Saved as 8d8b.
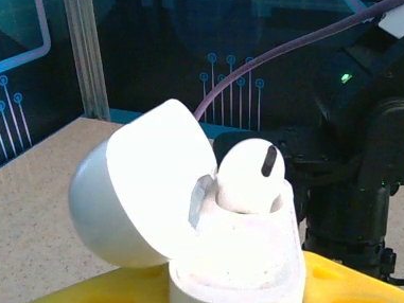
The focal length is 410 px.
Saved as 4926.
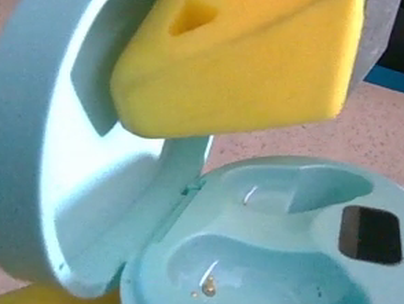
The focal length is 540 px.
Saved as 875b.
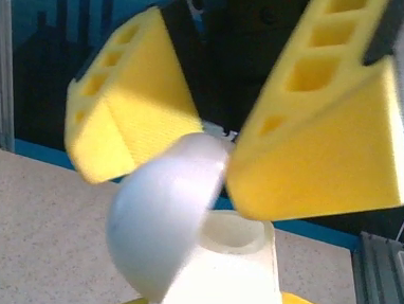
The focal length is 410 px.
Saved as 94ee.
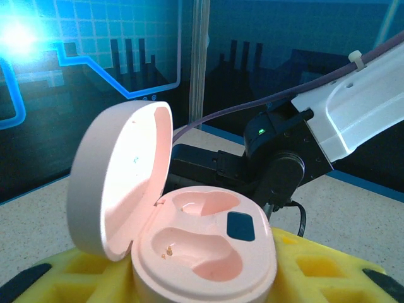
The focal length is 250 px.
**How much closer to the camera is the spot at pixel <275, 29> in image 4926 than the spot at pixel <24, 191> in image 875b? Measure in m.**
0.602 meters

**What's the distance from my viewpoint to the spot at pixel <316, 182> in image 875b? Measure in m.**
0.083 meters

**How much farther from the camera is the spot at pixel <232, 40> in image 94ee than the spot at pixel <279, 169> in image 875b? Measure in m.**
0.677 meters

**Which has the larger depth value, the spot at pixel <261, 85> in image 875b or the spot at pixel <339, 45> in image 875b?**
the spot at pixel <261, 85> in image 875b

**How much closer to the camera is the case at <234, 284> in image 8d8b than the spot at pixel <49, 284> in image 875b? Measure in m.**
0.436 meters

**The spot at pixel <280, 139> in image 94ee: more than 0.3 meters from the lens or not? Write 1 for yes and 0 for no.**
0

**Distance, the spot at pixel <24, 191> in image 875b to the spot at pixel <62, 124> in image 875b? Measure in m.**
0.188 meters

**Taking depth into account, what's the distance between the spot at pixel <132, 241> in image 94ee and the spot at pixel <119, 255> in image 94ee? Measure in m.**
0.008 meters

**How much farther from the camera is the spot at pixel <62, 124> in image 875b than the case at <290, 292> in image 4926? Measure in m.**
0.750 meters

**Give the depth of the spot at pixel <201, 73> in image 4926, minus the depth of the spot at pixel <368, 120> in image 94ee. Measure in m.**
-0.127 meters

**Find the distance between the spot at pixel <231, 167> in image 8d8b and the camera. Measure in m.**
0.087 meters

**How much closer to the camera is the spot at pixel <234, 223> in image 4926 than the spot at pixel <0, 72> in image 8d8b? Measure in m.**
0.622 meters

